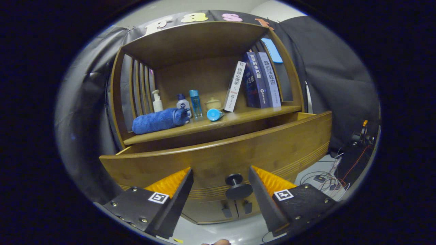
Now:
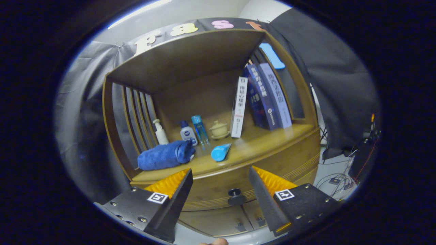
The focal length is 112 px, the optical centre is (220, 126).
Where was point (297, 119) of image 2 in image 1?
[286, 101]
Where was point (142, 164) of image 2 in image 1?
[137, 127]
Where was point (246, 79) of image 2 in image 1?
[244, 63]
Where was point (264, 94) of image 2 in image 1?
[259, 76]
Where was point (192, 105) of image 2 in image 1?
[191, 82]
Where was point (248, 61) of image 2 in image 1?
[248, 50]
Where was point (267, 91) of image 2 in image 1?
[262, 74]
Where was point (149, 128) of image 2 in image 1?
[148, 97]
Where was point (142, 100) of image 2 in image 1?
[145, 73]
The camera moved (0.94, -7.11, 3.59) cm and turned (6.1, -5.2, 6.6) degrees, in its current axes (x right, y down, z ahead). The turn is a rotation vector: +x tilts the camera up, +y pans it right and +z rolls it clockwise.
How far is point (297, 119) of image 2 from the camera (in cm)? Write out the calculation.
Match in image 1: (286, 101)
Lens distortion: too large to triangulate
Estimated depth ≈ 29.4 cm
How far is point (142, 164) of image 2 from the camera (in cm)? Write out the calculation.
Match in image 1: (137, 127)
Lens distortion: too large to triangulate
Estimated depth ≈ 24.7 cm
